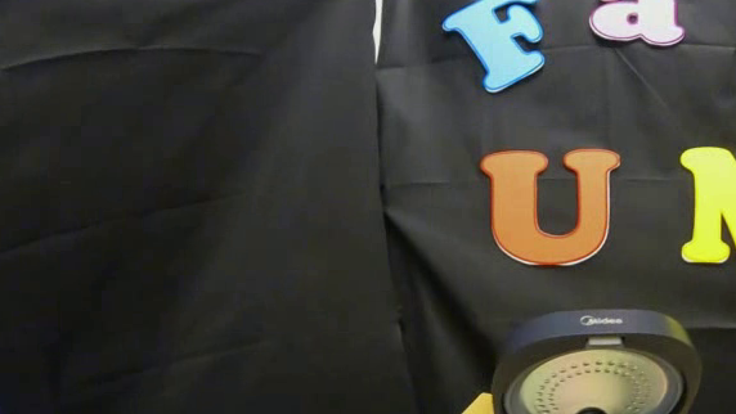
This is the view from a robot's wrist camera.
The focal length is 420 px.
the point at (463, 316) depth: 973 millimetres
lens-to-point at (622, 40) distance: 768 millimetres
line length the point at (328, 376) to the point at (712, 239): 945 millimetres
